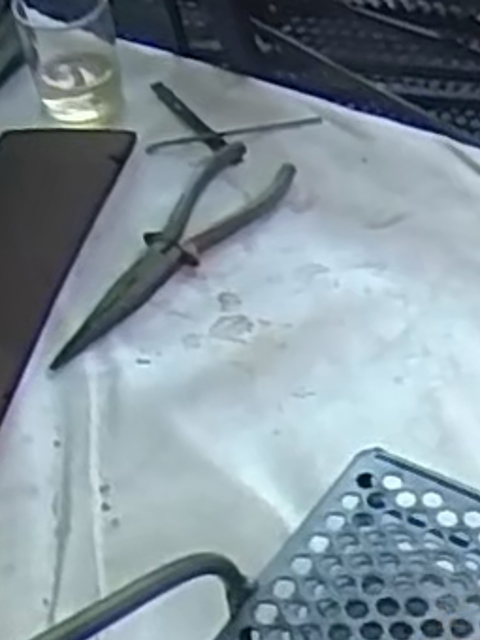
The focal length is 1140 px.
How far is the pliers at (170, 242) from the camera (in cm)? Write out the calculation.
Edges: (51, 362), (293, 179)
Actual size across the view: about 16.9 cm
Size in pixels = sqrt((293 - 51)^2 + (362 - 179)^2) = 303 px
Distance = focal length * actual size / size in pixels = 1140 * 16.9 / 303 = 63.6 cm
